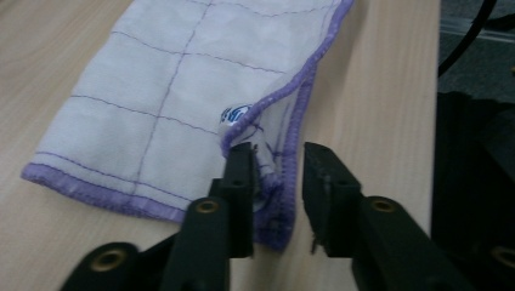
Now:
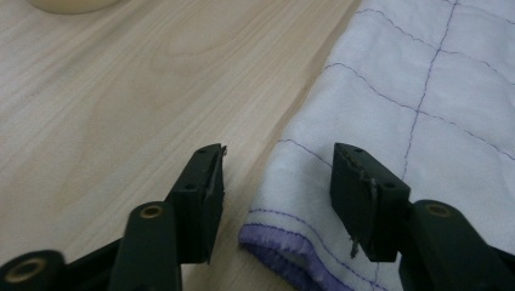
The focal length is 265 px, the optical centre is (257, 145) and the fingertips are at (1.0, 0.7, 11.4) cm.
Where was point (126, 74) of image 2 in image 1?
out of view
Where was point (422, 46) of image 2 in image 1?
[195, 6]
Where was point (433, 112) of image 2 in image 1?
[193, 51]
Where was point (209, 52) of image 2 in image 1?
[31, 56]
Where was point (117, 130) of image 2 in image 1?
out of view
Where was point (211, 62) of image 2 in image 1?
[33, 62]
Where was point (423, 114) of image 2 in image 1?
[187, 55]
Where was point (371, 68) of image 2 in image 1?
[142, 30]
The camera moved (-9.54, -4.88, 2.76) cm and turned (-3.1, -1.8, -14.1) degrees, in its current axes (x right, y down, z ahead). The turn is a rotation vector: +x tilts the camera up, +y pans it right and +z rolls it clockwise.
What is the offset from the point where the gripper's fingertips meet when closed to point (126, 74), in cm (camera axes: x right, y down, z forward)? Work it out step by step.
Same point in image 1: out of view, so can't triangulate
Depth ≈ 13.1 cm
Right of the camera = (x − centre x) × depth ÷ focal length = (126 − 257) × 13.1 ÷ 265 = -6.5 cm
Down from the camera = (y − centre y) × depth ÷ focal length = (74 − 145) × 13.1 ÷ 265 = -3.5 cm
From the fingertips = (right, down, depth) − fingertips = (-6.5, -3.5, 13.1) − (1.0, 0.7, 11.4) = (-7.5, -4.2, 1.7) cm
Is that point where the fingertips would close? no
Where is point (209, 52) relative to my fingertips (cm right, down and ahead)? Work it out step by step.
Same point in image 1: (31, 56)
Lens distortion: small
With the camera's turn undone = (31, 56) rotated by (3.1, 1.8, 14.1) degrees = (69, -10)
Disparity in x = 69 − 209 = -140 px
Pixels from centre = 69 − 257 = -188 px
Depth = (focal length × move right − pixels from centre × move ahead) ÷ disparity = (265 × (-9.54) − (-188) × 2.76) ÷ (-140) = (-2528.1 − (-518.88)) ÷ (-140) = -2009.22 ÷ (-140) = 14.4 cm
Right of the camera = (x − centre x) × depth ÷ focal length = (209 − 257) × 14.4 ÷ 265 = -2.6 cm
Down from the camera = (y − centre y) × depth ÷ focal length = (52 − 145) × 14.4 ÷ 265 = -5.1 cm
From the fingertips = (right, down, depth) − fingertips = (-2.6, -5.1, 14.4) − (1.0, 0.7, 11.4) = (-3.6, -5.8, 3.0) cm
Is that point where the fingertips would close? no
